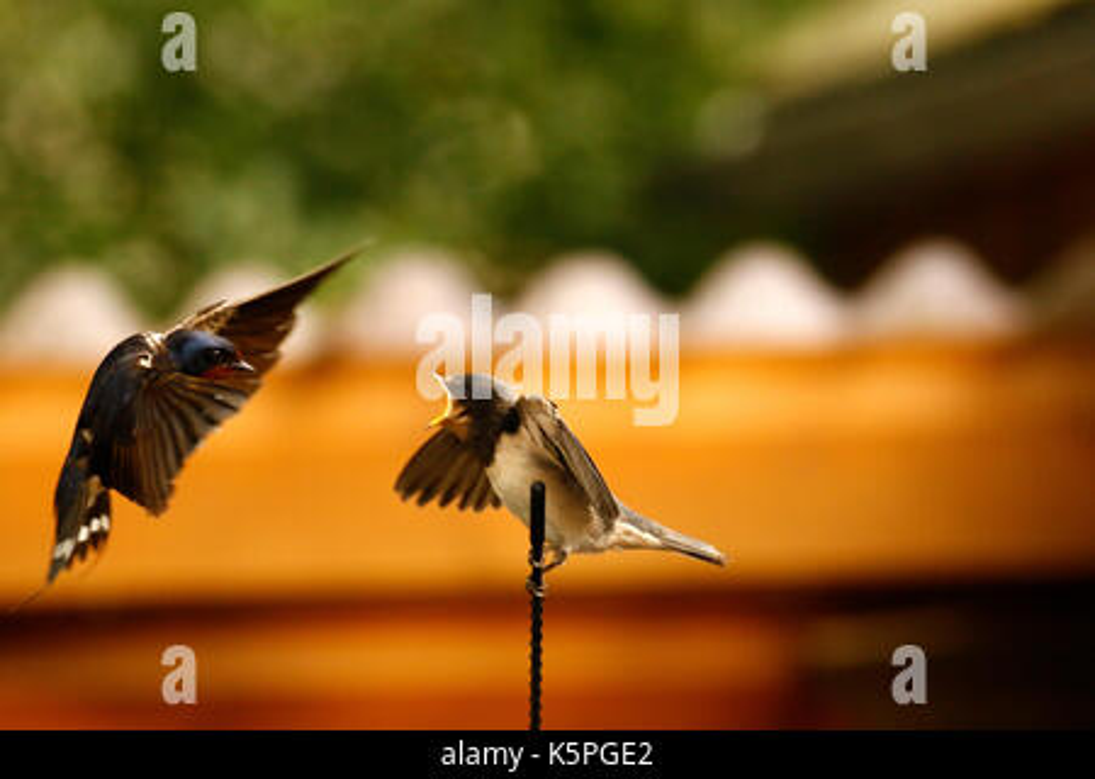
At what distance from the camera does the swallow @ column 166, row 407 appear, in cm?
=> The swallow @ column 166, row 407 sits about 89.7 centimetres away.
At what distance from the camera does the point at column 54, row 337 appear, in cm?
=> The point at column 54, row 337 sits about 133.0 centimetres away.
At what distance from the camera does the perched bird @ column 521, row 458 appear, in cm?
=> The perched bird @ column 521, row 458 sits about 91.5 centimetres away.
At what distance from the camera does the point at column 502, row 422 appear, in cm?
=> The point at column 502, row 422 sits about 91.0 centimetres away.
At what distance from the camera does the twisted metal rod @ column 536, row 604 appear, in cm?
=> The twisted metal rod @ column 536, row 604 sits about 94.7 centimetres away.
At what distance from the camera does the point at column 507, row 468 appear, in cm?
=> The point at column 507, row 468 sits about 92.0 centimetres away.
